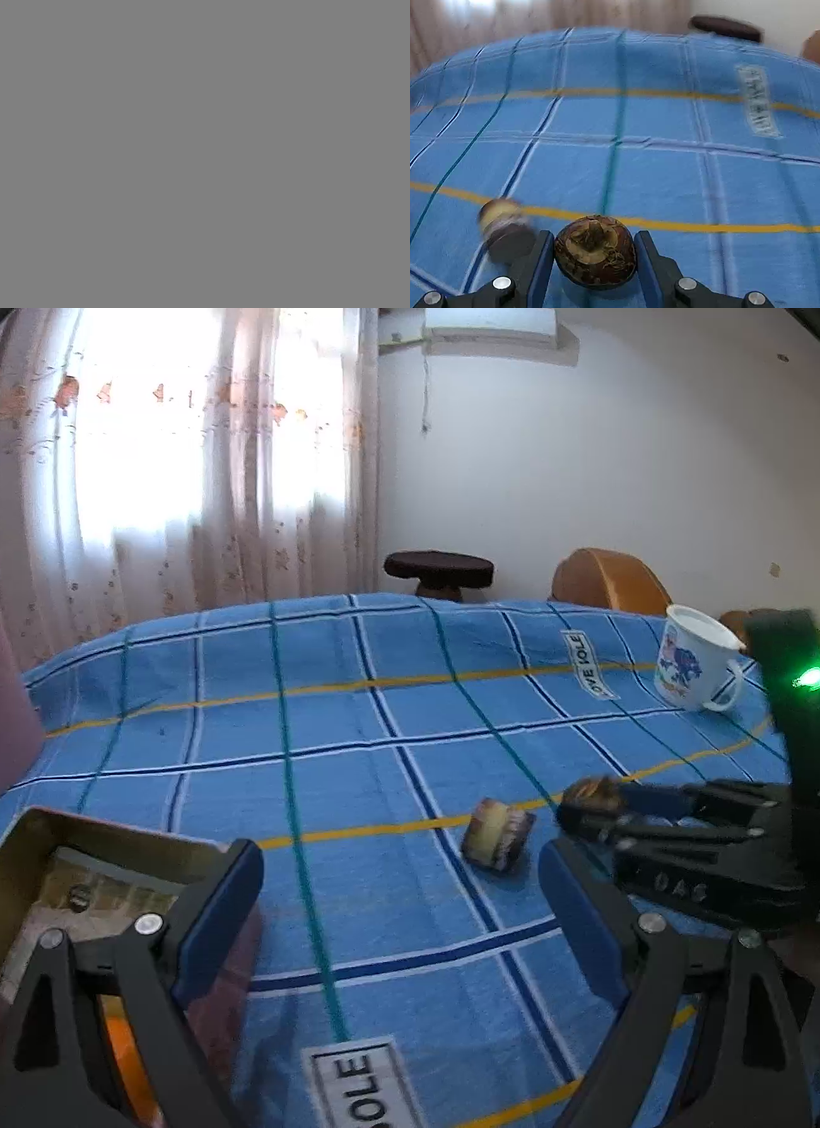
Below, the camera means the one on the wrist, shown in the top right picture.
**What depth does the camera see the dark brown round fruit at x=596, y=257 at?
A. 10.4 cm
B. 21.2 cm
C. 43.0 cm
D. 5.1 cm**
A

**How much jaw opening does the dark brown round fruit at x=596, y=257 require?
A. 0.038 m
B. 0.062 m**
A

